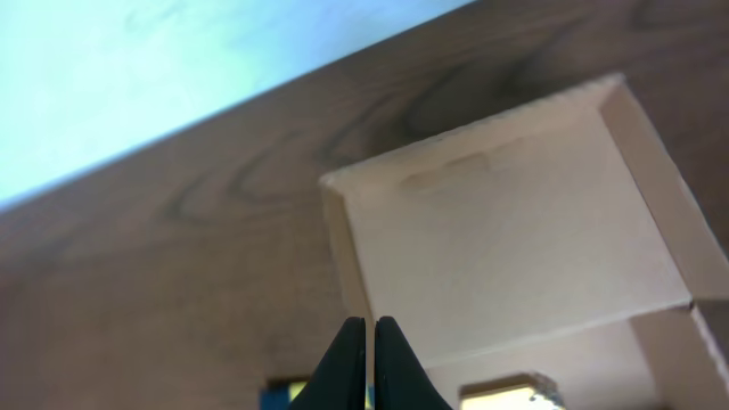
What's the z-distance of the spot at pixel (39, 337) from the camera? -> Roughly 45.1 centimetres
Is it the spot at pixel (169, 221) or the spot at pixel (358, 295) that's closer to the camera? -> The spot at pixel (358, 295)
Looking at this photo, what's the depth of the spot at pixel (113, 285)? -> Roughly 43.9 centimetres
Calculate the distance from the spot at pixel (172, 378) to the spot at pixel (39, 337). -> Roughly 20.2 centimetres
